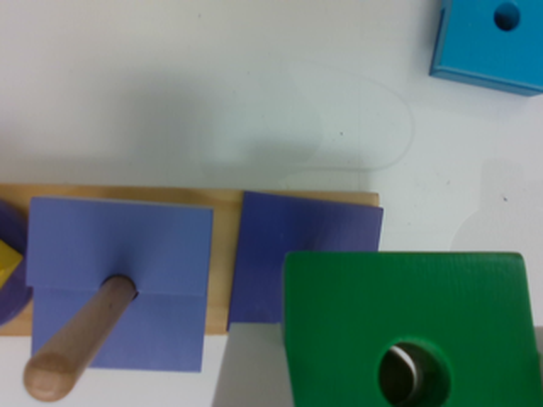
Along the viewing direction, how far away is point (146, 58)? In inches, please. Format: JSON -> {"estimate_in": 12.3}
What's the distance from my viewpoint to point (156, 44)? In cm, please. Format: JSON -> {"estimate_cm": 31.2}
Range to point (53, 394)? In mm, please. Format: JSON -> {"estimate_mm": 135}
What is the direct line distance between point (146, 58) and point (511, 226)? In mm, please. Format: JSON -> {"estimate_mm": 252}
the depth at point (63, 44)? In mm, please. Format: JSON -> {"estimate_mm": 307}
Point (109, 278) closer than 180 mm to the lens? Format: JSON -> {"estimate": false}
